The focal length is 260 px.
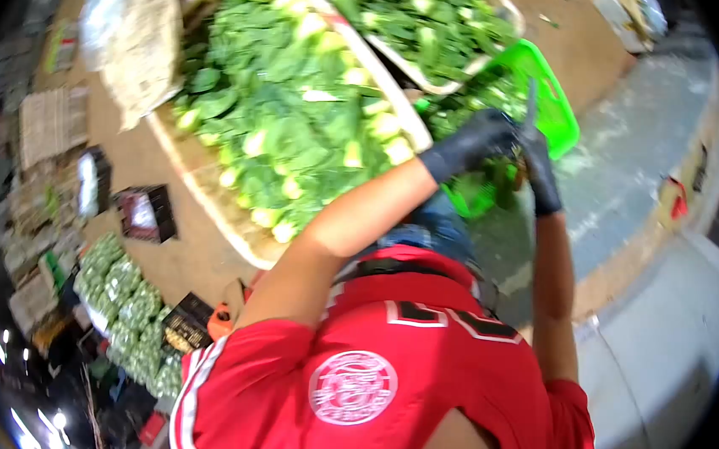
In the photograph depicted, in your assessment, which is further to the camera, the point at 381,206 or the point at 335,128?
the point at 335,128

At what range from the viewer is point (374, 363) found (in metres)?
0.166

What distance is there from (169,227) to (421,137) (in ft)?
6.157

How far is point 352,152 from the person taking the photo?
501 millimetres

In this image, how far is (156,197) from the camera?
4.531 feet

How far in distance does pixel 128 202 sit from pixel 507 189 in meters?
2.303

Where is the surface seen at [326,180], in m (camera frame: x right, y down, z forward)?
(-0.071, -0.094, 0.550)

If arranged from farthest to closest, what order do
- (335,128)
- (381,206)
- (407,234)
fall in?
(335,128) > (407,234) > (381,206)

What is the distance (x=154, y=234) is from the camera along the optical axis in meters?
1.475

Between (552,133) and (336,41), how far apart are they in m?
0.958

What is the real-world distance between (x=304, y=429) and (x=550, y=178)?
44.1cm

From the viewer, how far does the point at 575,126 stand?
0.745 metres

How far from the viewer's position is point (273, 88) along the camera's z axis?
486mm

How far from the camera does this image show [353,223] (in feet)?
0.968

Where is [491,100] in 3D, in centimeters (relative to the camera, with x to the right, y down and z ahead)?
(60.9, -56.5, 98.4)

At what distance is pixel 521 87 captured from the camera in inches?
36.84

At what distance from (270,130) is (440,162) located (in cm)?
37.8

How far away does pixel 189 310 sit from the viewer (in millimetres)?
1737

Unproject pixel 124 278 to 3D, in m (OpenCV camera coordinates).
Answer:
(-2.265, 0.547, 1.700)

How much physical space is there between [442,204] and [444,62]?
0.432 metres

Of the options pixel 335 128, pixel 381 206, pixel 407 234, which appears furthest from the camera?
pixel 335 128
